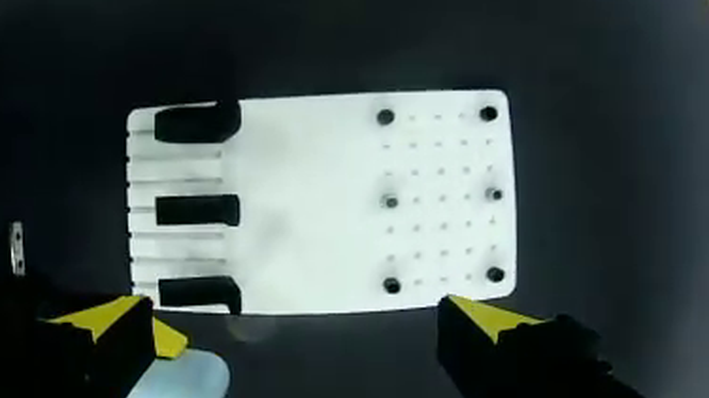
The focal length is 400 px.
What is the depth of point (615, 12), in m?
0.286
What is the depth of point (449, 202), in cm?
27.7
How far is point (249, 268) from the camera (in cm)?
28.1
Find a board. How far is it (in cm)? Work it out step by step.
Position in the image: (315, 195)
Edge pixels: (316, 97), (326, 311)
Size in the image = sqrt((326 - 316)^2 + (311 - 97)^2) = 214 px
True size ≈ 15.7 cm
Depth = focal length * true size / size in the image = 400 * 15.7 / 214 = 29.3 cm
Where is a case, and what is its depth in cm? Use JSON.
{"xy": [181, 387], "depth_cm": 14.0}
